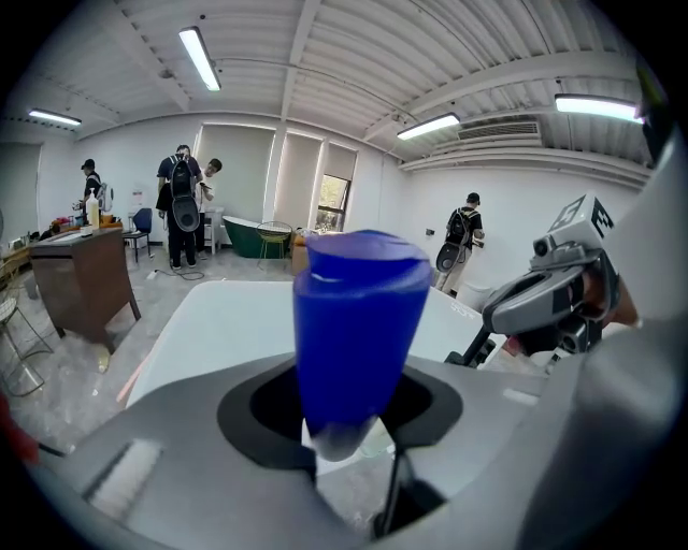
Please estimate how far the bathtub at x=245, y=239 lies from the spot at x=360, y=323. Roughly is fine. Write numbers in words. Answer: Two hundred ninety-five centimetres.
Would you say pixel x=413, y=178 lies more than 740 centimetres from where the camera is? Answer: Nope.
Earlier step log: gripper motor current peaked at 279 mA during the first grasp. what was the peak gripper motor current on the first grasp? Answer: It peaked at 279 mA.
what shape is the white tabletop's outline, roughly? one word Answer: Rectangular
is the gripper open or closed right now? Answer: Closed around a blue object
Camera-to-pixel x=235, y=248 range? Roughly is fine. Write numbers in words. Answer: Two hundred sixty centimetres.
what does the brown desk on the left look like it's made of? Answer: Wood, by the look of it
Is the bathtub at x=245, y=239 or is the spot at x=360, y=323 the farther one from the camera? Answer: The bathtub.
